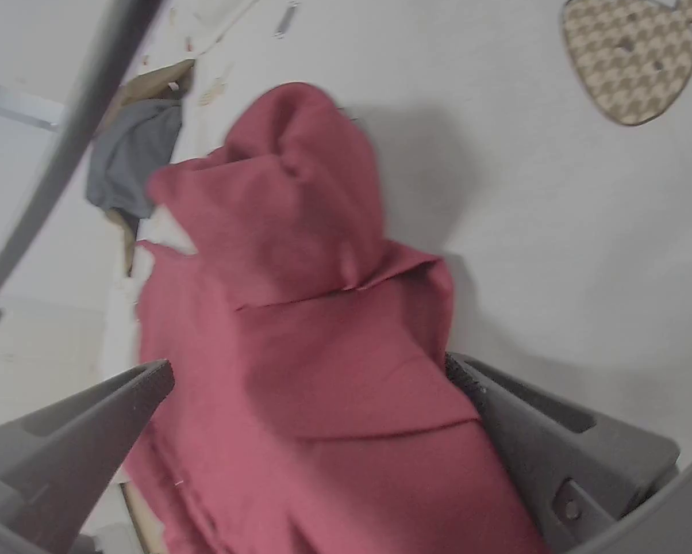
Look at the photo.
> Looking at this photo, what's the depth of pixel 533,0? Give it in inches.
3.2 inches
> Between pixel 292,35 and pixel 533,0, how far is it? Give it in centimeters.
21.2 centimeters
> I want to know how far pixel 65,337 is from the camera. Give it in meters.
1.883 meters
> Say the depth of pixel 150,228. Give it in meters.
0.494 meters
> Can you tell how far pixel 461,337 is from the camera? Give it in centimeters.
10.6 centimeters
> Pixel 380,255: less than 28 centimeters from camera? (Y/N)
Y
